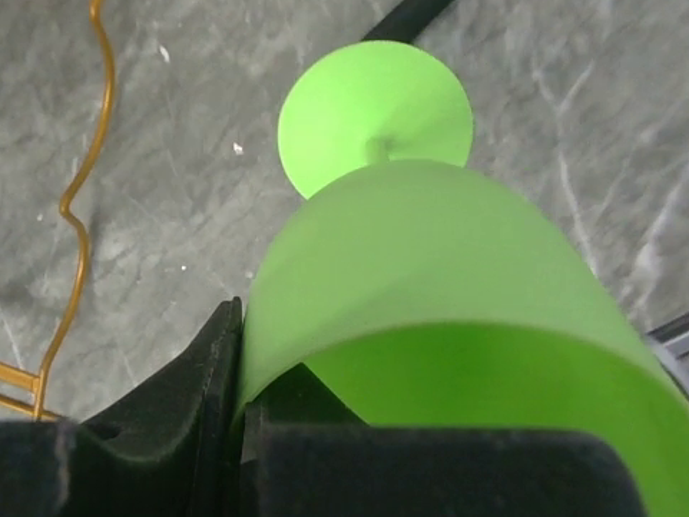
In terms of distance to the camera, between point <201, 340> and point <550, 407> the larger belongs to point <550, 407>.
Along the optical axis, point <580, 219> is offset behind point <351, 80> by 12.0cm.
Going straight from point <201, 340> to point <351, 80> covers 14.4cm.
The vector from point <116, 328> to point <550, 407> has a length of 30.6cm.
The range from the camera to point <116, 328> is 38.5cm.
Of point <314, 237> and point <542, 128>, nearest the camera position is point <314, 237>.
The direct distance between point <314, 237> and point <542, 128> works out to 24.8cm.
